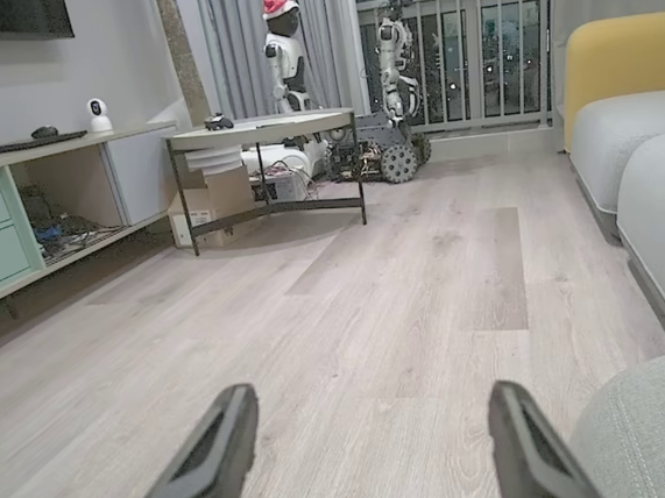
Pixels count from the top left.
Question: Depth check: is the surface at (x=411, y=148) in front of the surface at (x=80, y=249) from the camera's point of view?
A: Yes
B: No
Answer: B

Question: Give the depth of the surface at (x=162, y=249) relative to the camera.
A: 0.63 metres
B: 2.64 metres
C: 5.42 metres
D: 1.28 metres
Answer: B

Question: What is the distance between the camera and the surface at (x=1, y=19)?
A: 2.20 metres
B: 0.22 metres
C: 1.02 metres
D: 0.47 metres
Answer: A

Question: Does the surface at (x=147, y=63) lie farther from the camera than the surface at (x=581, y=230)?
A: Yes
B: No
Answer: A

